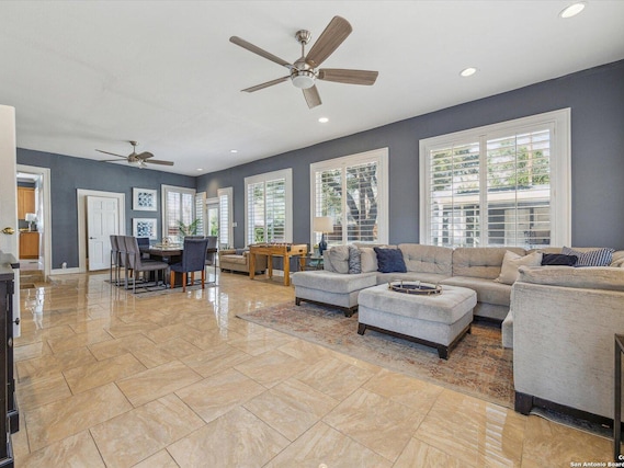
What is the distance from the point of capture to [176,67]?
3.28 metres

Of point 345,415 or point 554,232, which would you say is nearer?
point 345,415

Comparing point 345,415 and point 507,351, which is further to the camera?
point 507,351

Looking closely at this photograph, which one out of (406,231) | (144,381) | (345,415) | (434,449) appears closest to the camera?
(434,449)

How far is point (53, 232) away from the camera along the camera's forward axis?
6903 millimetres

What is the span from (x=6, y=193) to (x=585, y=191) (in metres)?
5.73

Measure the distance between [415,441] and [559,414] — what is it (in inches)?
37.0

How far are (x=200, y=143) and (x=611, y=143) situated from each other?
6.47m

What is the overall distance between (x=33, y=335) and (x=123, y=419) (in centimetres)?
218

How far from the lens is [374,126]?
5.21m

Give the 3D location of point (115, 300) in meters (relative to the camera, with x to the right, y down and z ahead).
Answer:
(-2.95, 1.00, 4.38)

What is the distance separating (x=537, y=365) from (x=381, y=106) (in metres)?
3.79

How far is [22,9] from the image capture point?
2.39 metres

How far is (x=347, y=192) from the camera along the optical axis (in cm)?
564

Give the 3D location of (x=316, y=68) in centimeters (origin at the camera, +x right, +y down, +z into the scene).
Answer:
(4, -150, 263)

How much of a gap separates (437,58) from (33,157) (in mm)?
8347

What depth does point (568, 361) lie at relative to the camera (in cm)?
156

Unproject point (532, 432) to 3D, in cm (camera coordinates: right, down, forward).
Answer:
(118, 106, 155)

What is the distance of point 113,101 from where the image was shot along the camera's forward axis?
4.15m

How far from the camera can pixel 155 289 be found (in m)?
5.13

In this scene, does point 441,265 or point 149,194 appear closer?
point 441,265

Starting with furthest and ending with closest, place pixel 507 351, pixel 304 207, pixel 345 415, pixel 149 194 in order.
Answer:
pixel 149 194
pixel 304 207
pixel 507 351
pixel 345 415

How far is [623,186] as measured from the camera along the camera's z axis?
3.15m
